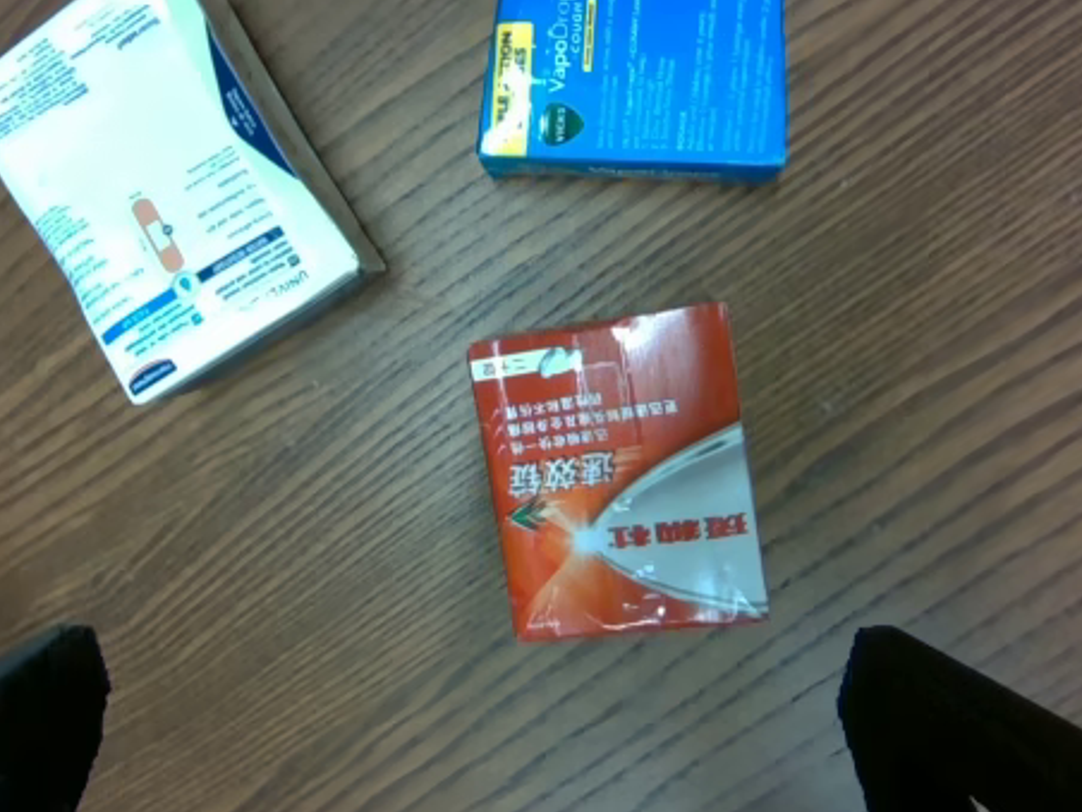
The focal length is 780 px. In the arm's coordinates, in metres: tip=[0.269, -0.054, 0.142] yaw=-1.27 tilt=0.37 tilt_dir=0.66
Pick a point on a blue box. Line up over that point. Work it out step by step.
Blue box: at (637, 77)
Going straight down, the gripper lands at: (524, 475)
Error right in the image ~ 0.029 m
Error up in the image ~ 0.107 m
Image right, in the arm's axes = (cos(yaw), sin(yaw)) = (cos(-1.27), sin(-1.27)) = (0.296, -0.955)
Image up, in the arm's axes = (-sin(yaw), cos(yaw)) = (0.955, 0.296)
Move = error right * image right + error up * image up = 0.029 * (0.296, -0.955) + 0.107 * (0.955, 0.296) = (0.111, 0.004) m
Goal = tip + move = (0.269, -0.054) + (0.111, 0.004) = (0.380, -0.050) m
Distance to move = sqrt(0.111**2 + 0.004**2) = 0.111 m
Lined up already (within 0.02 m)? 0.111 >= 0.02, so no
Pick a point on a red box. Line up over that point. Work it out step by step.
Red box: at (604, 398)
Going straight down, the gripper lands at: (524, 475)
Error right in the image ~ 0.021 m
Error up in the image ~ 0.022 m
Image right, in the arm's axes = (cos(yaw), sin(yaw)) = (cos(-1.27), sin(-1.27)) = (0.296, -0.955)
Image up, in the arm's axes = (-sin(yaw), cos(yaw)) = (0.955, 0.296)
Move = error right * image right + error up * image up = 0.021 * (0.296, -0.955) + 0.022 * (0.955, 0.296) = (0.027, -0.014) m
Goal = tip + move = (0.269, -0.054) + (0.027, -0.014) = (0.296, -0.068) m
Distance to move = sqrt(0.027**2 + (-0.014)**2) = 0.030 m
Lined up already (within 0.02 m)? 0.030 >= 0.02, so no
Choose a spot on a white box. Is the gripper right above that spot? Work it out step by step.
White box: at (125, 113)
Going straight down, the gripper lands at: (524, 475)
Error right in the image ~ -0.114 m
Error up in the image ~ 0.100 m
Image right, in the arm's axes = (cos(yaw), sin(yaw)) = (cos(-1.27), sin(-1.27)) = (0.296, -0.955)
Image up, in the arm's axes = (-sin(yaw), cos(yaw)) = (0.955, 0.296)
Move = error right * image right + error up * image up = -0.114 * (0.296, -0.955) + 0.100 * (0.955, 0.296) = (0.062, 0.138) m
Goal = tip + move = (0.269, -0.054) + (0.062, 0.138) = (0.331, 0.084) m
Distance to move = sqrt(0.062**2 + 0.138**2) = 0.151 m
Lined up (within 0.02 m)? 0.151 >= 0.02, so no
